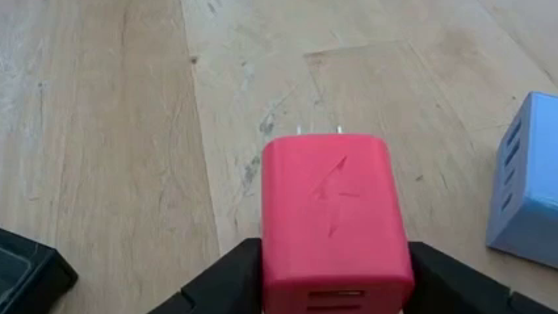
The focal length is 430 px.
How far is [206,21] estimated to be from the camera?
197 millimetres

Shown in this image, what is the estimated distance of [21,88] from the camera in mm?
168

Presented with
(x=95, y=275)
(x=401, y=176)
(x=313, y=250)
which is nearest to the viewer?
(x=313, y=250)

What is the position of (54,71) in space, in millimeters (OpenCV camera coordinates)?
(-91, -34, 175)

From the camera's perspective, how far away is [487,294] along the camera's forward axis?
70 millimetres

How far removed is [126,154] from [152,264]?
44mm

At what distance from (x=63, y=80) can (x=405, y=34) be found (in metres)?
0.14

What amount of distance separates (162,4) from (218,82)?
6.5cm

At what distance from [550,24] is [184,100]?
16.8 centimetres

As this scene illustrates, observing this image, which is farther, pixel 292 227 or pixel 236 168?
pixel 236 168

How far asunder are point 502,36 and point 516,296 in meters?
0.15

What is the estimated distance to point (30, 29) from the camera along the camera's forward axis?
19.5 cm

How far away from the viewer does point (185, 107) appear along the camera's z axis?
160 mm

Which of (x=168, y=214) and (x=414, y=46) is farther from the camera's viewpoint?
(x=414, y=46)

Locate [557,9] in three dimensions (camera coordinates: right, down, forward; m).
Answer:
(0.132, -0.070, 0.202)

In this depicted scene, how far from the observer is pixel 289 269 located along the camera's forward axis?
0.267ft

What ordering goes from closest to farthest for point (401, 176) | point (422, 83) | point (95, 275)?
point (95, 275) < point (401, 176) < point (422, 83)

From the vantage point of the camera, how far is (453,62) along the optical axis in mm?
176

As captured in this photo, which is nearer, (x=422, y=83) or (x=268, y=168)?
(x=268, y=168)

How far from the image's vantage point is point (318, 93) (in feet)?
0.54

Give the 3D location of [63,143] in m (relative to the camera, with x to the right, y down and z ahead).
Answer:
(-0.075, -0.004, 0.149)

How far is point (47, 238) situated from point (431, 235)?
0.11 metres

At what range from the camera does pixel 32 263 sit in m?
0.10
